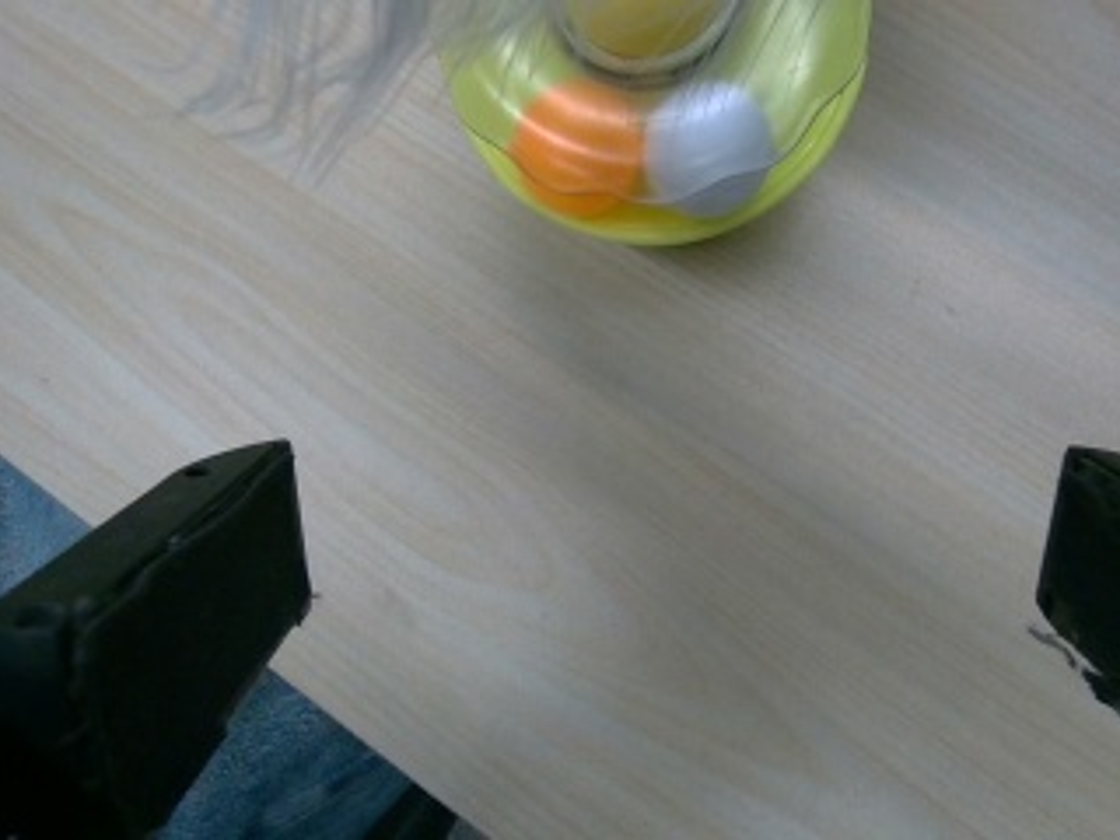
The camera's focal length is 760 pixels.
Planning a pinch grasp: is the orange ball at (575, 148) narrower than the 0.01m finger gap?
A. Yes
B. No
B. No

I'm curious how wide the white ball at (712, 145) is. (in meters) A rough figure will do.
0.02m.

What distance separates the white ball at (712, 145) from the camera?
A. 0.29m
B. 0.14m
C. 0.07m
B. 0.14m

